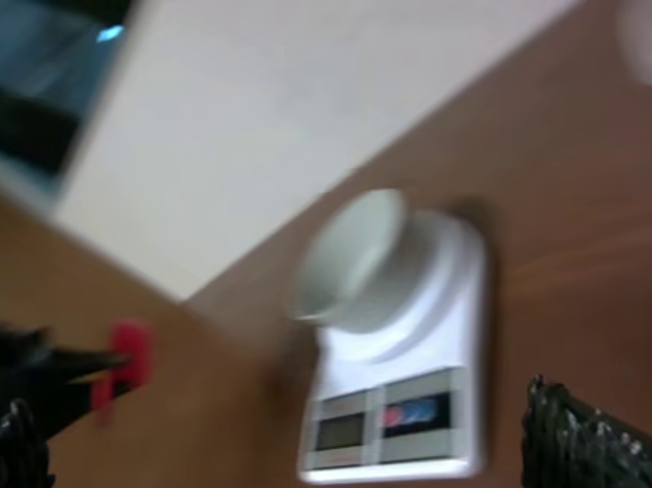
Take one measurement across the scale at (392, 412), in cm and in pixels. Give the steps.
True size ≈ 20.3 cm
Edge pixels: (390, 191), (390, 479)
Size in pixels = 479 − 191 = 288 px
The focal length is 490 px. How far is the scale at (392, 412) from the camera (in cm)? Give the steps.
Depth = focal length × true size ÷ size in pixels = 490 × 20.3 ÷ 288 = 34.5 cm
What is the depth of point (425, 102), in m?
0.60
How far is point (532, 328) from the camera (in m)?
0.30
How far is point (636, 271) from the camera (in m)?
0.26
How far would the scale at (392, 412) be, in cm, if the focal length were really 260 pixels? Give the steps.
Depth = focal length × true size ÷ size in pixels = 260 × 20.3 ÷ 288 = 18.3 cm
